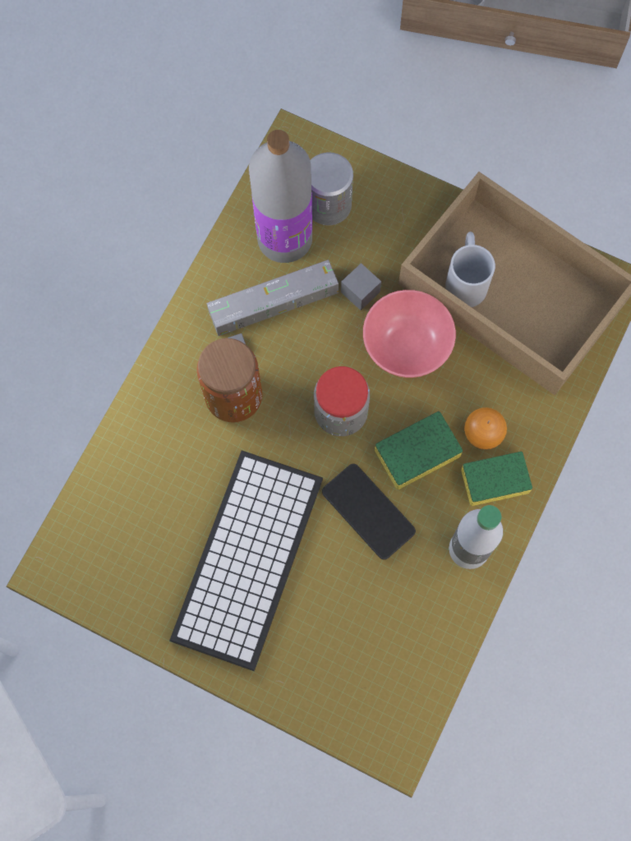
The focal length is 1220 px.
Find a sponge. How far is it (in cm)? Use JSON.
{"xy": [418, 450], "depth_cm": 181.2}
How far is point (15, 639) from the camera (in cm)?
271.1
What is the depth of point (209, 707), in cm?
266.7
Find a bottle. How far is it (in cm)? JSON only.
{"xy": [282, 198], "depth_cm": 172.0}
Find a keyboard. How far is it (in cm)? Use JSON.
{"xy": [246, 560], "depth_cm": 178.6}
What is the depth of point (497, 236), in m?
1.94
